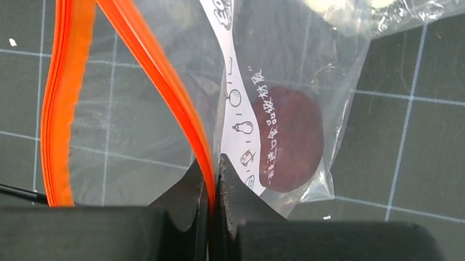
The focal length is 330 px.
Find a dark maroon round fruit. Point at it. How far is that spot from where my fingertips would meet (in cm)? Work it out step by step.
Where the fingertips would meet: pixel (211, 159), depth: about 14.9 cm
Dark maroon round fruit: pixel (287, 168), depth: about 33.4 cm
Forward = object depth - fingertip depth = 33.4 - 14.9 = 18.5 cm
Right of the fingertips: about 7.4 cm
Down from the fingertips: about 3.2 cm
Straight-line distance = sqrt(forward^2 + right^2 + down^2) = sqrt(18.5^2 + 7.4^2 + 3.2^2) = 20.2 cm
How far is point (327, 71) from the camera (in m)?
0.319
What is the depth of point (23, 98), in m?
0.419
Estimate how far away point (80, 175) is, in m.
0.407
